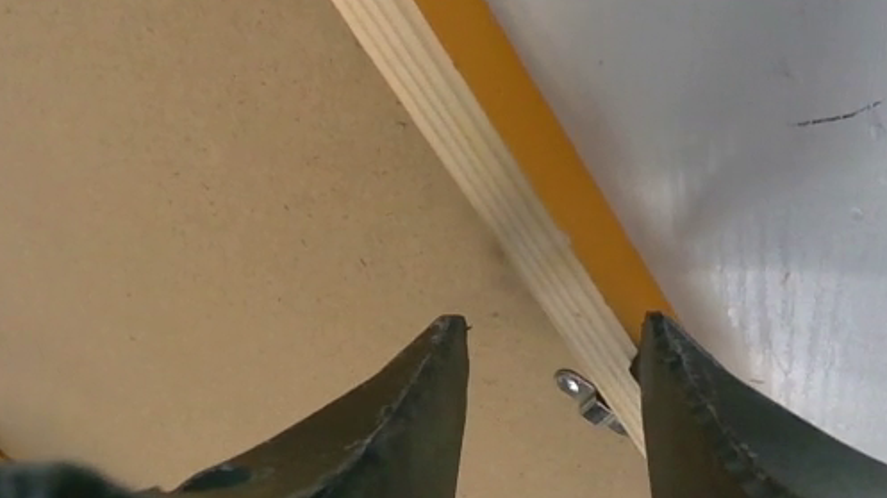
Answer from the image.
[request] How far forward must the end effector still travel before its fingertips draw level with the brown backing board at (72, 124)? I need it in cm. Return JSON.
[reply] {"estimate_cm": 6.0}
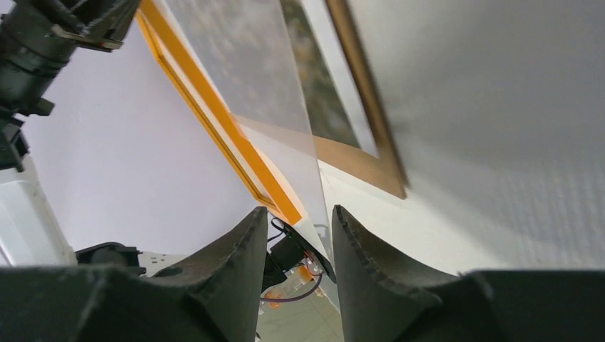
[request] How far forward must the end effector still travel before its fingertips draw level with the board at (371, 128)? I need it in cm. Return JSON.
[reply] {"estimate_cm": 2.1}
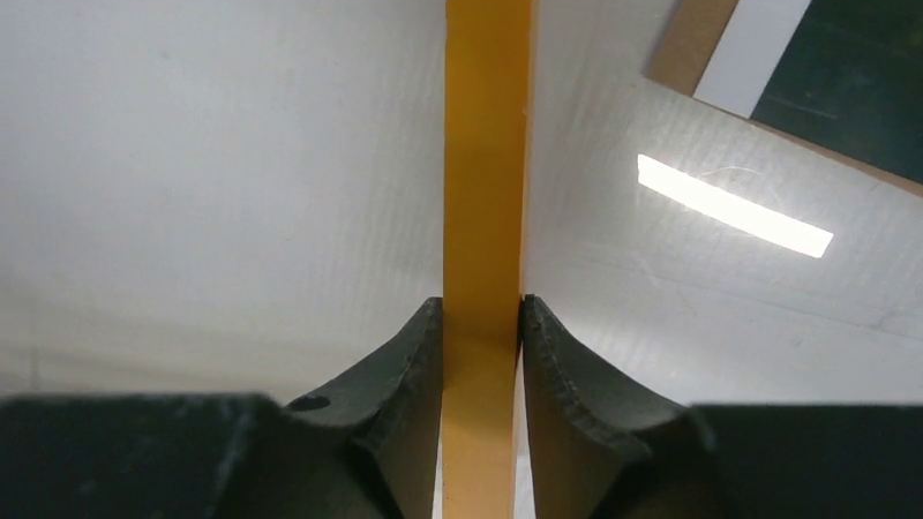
[request] How far forward must the end effector still travel before its fingertips draw level with the brown board at (703, 29)? I need it in cm. Return JSON.
[reply] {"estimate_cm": 5.4}
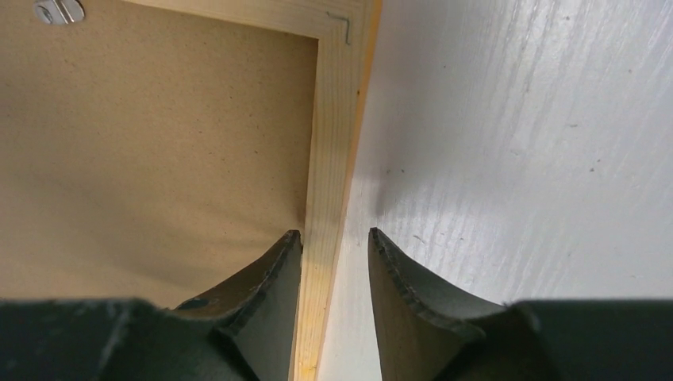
[request] How far forward must the end effector still travel before its fingertips draw level with the backing board at (159, 143)? I need it in cm. Return JSON.
[reply] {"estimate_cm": 3.4}
